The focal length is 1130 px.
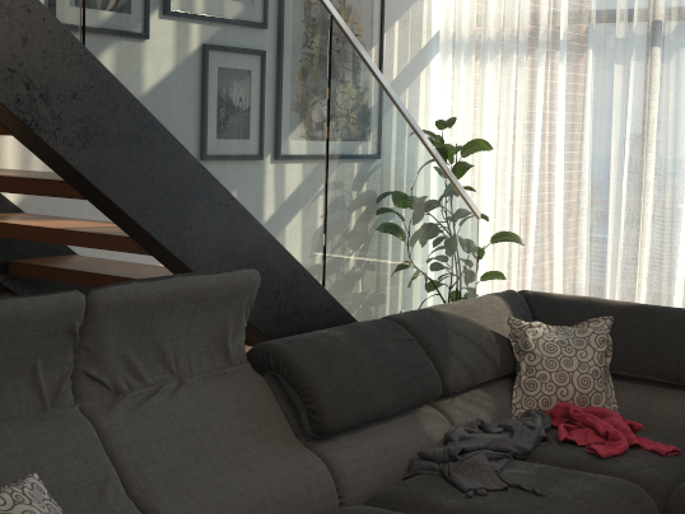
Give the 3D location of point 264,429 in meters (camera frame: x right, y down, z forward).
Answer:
(-0.21, 0.47, 3.09)

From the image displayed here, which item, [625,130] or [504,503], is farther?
[625,130]

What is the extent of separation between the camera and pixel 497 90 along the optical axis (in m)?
6.10

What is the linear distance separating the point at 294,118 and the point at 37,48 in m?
1.06

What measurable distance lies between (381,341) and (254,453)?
0.70 meters

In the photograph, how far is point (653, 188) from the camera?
18.4ft

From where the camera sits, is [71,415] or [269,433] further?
[269,433]

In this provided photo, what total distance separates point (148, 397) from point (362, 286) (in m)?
1.24

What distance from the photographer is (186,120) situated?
3181 mm

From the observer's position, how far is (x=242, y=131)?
11.1 feet

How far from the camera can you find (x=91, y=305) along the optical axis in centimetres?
271

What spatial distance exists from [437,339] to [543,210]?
95.4 inches

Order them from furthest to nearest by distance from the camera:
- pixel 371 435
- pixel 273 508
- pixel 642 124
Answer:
pixel 642 124 → pixel 371 435 → pixel 273 508

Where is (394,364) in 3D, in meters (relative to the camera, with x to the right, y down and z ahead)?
(0.16, 0.33, 3.49)

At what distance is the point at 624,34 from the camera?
5643 millimetres

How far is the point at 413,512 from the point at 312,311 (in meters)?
0.88

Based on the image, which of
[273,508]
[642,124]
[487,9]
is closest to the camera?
[273,508]

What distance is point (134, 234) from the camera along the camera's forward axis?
309cm

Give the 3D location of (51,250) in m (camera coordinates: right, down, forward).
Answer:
(-1.10, -0.03, 4.29)

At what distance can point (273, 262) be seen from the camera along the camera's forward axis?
348cm

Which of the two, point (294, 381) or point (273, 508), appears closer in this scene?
point (273, 508)

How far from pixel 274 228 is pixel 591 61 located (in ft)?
9.72

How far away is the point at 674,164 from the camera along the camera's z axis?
222 inches
